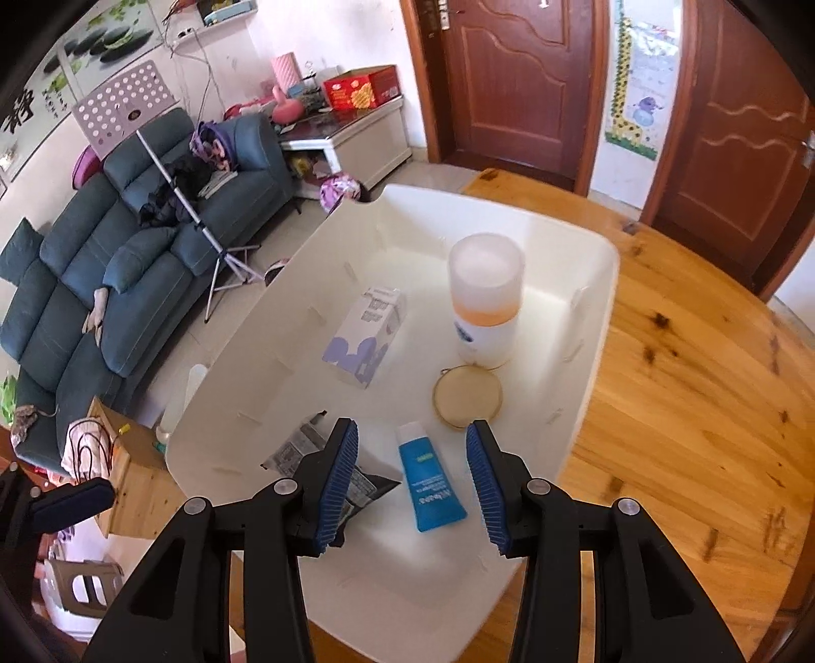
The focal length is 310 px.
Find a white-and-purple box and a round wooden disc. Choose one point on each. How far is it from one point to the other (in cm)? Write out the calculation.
White-and-purple box: pixel (367, 338), depth ≈ 25.0 cm
Round wooden disc: pixel (466, 397), depth ≈ 23.4 cm
Offset in the image plane ≈ 8.9 cm
Depth offset = 25.0 - 23.4 = 1.6 cm
Total distance = sqrt(offset in the image plane^2 + depth offset^2) = sqrt(8.9^2 + 1.6^2) = 9.0 cm
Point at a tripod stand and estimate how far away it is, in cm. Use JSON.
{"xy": [203, 224], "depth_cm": 97.9}
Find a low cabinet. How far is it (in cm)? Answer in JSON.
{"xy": [352, 137], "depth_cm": 119.2}
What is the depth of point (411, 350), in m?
0.277
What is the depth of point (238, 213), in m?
1.130
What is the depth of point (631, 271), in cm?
27.9
